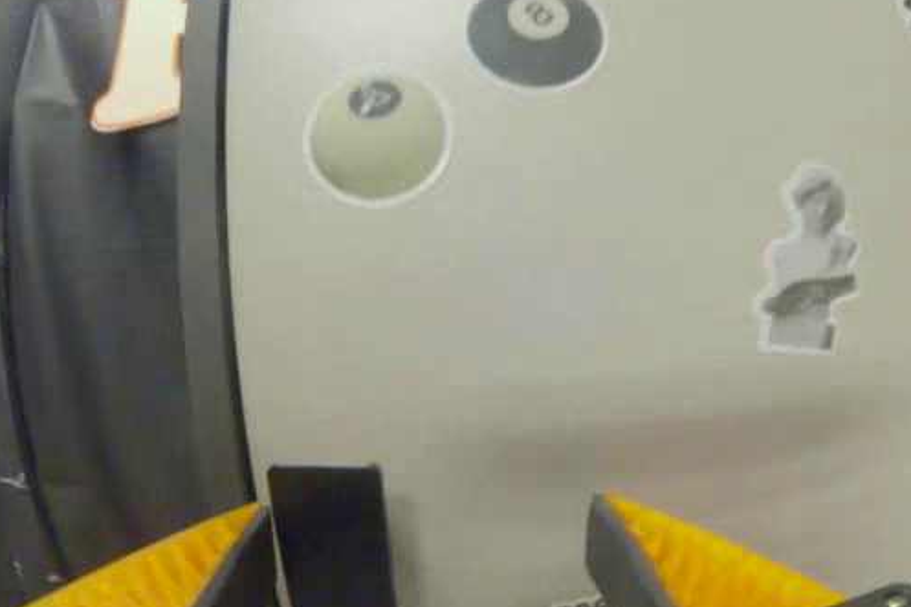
Question: Would the bust statue sit on the left once the photo is rotated through 180 degrees?
(A) yes (B) no
Answer: A

Question: Which way would a fan aimed from the black eight-ball at the bust statue push the air, left or right as seen by the camera?
(A) left (B) right
Answer: B

Question: If you traced a finger across the picture starting from its right side, would it hit the black eight-ball after the pale round ball?
(A) yes (B) no
Answer: B

